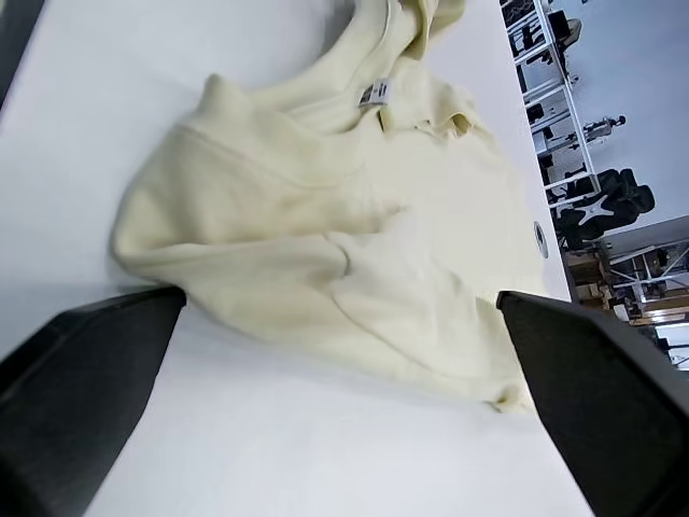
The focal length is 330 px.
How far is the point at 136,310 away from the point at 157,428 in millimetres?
41

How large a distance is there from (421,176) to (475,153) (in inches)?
4.80

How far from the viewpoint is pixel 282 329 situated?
11.3 cm

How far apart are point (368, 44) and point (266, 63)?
0.07 m

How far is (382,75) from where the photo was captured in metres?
0.20

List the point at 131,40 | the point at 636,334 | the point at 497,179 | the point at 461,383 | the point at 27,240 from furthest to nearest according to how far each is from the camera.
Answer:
the point at 497,179 → the point at 461,383 → the point at 131,40 → the point at 27,240 → the point at 636,334

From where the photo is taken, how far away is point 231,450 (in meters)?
0.10

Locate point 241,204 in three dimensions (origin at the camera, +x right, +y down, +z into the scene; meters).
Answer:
(-0.035, -0.025, 0.113)

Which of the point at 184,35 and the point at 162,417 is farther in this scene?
the point at 184,35

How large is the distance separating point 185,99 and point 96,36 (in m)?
0.03

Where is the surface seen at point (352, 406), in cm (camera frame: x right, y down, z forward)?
(0.4, 5.7, 14.3)

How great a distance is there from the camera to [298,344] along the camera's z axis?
0.12 meters

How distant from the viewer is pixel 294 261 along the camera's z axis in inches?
4.22

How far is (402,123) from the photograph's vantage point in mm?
220

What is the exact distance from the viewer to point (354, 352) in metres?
0.13

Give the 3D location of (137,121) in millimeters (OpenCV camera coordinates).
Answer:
(-68, -51, 107)

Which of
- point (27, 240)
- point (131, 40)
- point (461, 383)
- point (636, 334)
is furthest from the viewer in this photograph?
point (461, 383)

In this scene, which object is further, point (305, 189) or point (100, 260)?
point (305, 189)

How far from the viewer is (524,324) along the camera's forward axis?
8.6cm

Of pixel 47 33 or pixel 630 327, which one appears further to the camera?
pixel 47 33

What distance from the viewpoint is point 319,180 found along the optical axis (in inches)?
5.43

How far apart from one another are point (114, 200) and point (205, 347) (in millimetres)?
51

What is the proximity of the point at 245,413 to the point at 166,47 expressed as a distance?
135mm
